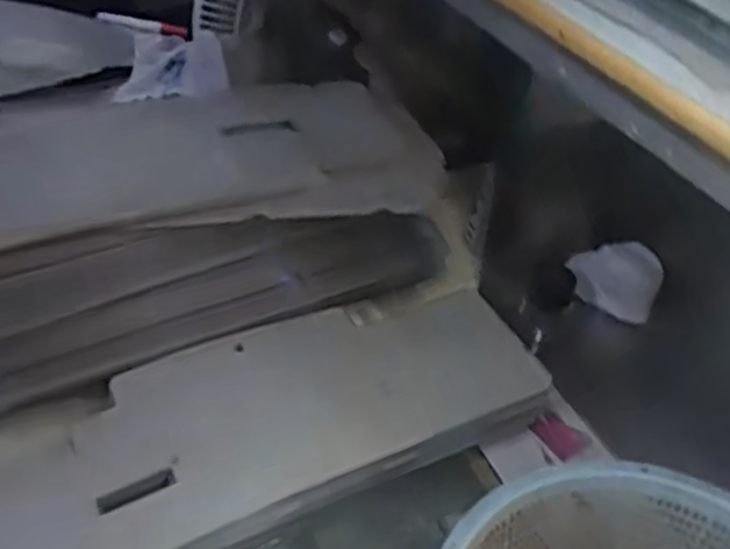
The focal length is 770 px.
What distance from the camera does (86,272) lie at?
570 millimetres

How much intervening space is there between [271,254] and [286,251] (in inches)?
0.55

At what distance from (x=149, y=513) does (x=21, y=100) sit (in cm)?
77.3

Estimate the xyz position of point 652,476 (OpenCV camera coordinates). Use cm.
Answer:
(18.9, 13.2, 50.5)

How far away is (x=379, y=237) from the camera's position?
700 mm

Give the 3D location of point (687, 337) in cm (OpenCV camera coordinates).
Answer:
(34.5, 6.8, 82.4)

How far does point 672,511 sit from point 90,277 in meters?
0.44

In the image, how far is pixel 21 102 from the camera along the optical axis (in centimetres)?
106.8

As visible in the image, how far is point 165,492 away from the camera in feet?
1.68

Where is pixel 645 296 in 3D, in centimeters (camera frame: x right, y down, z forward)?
(27.0, 2.1, 74.1)

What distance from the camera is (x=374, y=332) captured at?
64.5 cm

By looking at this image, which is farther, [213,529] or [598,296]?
[598,296]

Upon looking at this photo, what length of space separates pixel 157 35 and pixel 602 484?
1070mm

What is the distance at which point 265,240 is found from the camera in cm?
61.5

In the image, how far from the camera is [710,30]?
338 mm

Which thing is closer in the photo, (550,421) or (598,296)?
(550,421)

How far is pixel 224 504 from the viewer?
515 millimetres

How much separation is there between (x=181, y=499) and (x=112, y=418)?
91 millimetres

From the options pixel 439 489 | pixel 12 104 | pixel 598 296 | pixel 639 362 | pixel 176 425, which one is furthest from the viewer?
pixel 12 104

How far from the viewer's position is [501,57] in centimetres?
81.6

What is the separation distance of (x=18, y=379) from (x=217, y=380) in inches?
5.75

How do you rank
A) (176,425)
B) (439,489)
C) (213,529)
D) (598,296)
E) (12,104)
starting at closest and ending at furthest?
(213,529)
(176,425)
(439,489)
(598,296)
(12,104)

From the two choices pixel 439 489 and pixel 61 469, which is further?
pixel 439 489
